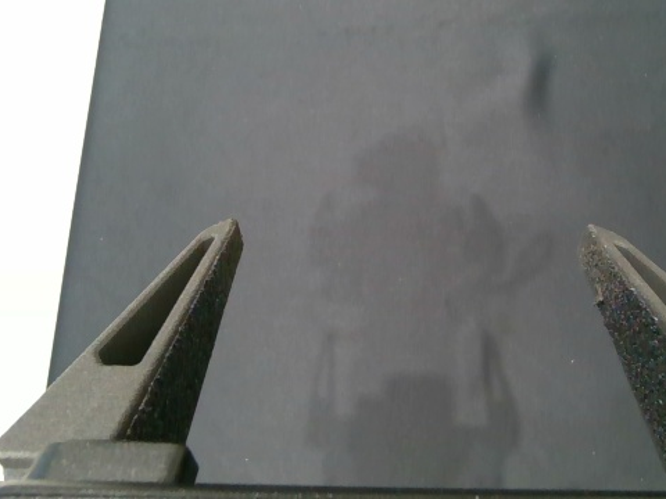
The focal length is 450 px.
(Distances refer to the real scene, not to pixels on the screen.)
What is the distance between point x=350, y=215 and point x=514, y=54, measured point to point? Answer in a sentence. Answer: Between point x=350, y=215 and point x=514, y=54, the distance is 7.0 inches.
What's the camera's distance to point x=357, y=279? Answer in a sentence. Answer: From the lens, point x=357, y=279 is about 12.2 inches away.
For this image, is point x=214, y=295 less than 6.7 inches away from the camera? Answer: Yes
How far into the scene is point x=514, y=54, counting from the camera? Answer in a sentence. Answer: Relative to the camera, point x=514, y=54 sits at a depth of 13.1 inches.
